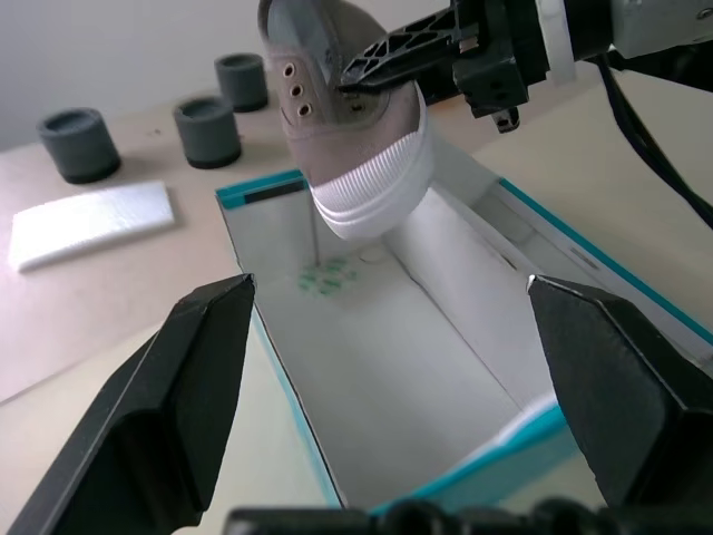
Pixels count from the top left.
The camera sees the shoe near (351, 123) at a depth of 8.6 in.
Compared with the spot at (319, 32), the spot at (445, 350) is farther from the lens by 3.1 in.
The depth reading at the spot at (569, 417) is 3.4 in.
